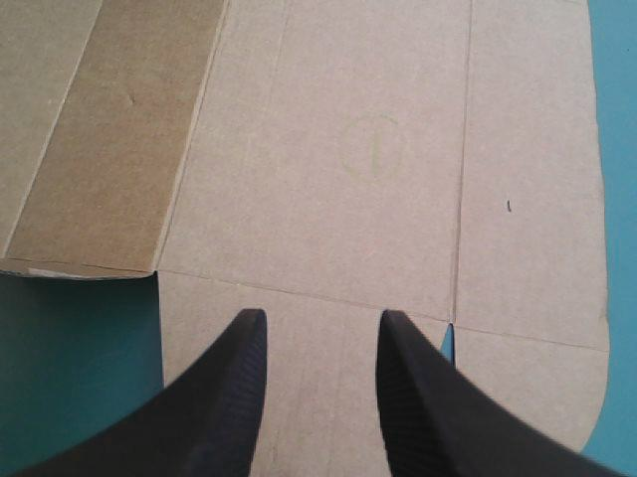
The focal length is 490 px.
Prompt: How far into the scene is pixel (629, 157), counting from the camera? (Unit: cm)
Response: 35.9

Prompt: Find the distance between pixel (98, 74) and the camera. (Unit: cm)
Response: 33.7

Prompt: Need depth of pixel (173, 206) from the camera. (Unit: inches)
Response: 12.3

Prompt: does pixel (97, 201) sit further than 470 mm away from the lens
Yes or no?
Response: No

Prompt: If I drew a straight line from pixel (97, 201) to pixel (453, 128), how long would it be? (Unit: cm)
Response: 24.7

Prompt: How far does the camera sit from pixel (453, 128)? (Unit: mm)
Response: 357

